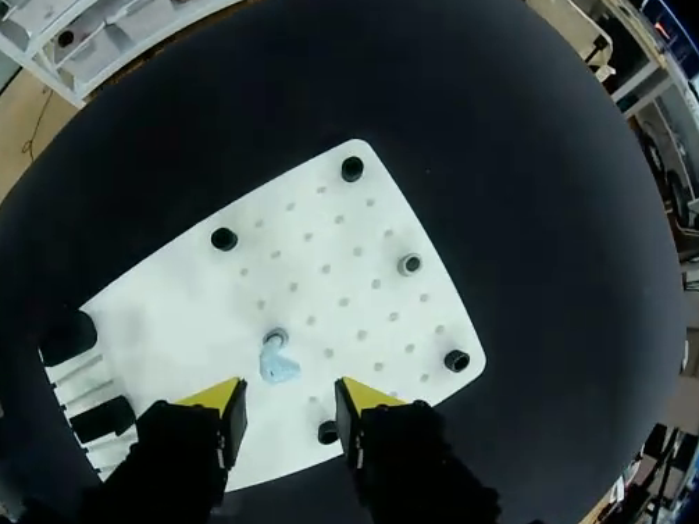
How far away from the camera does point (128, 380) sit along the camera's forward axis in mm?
136

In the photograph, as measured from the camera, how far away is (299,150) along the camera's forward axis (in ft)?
0.553

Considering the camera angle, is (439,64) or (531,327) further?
(439,64)

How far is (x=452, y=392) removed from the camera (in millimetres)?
153

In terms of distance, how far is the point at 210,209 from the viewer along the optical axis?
0.525 ft

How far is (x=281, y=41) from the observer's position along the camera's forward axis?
181 millimetres

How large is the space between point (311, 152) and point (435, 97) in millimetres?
101

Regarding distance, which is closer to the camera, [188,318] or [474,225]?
[188,318]

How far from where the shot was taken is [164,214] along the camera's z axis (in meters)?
0.157

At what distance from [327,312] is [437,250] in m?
0.072

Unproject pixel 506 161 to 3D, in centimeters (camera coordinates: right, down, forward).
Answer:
(11.4, -7.1, 18.0)

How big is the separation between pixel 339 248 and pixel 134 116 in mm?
195

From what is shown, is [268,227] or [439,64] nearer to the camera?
[268,227]

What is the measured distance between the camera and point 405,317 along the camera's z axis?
0.512 feet

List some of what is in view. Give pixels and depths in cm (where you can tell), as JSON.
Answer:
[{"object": "small peg", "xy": [275, 337], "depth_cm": 13.8}, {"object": "small light blue earbud", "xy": [280, 363]}]

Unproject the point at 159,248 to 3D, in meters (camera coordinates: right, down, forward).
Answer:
(-0.117, -0.010, 0.154)

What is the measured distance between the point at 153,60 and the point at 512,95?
312 mm

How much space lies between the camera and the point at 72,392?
0.128 metres
